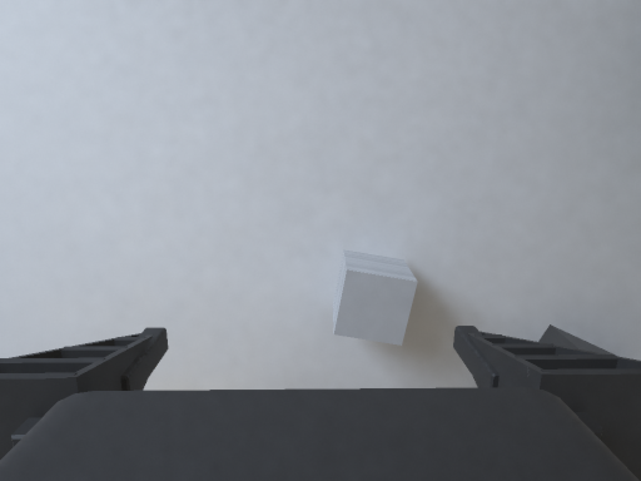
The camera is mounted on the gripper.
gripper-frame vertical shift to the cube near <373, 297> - 0.6 cm up
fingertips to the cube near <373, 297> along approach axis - 1.9 cm
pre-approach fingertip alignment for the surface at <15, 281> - 12.9 cm left; 0.2 cm up
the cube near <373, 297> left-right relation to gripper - Right
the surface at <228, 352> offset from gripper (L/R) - 3.8 cm left
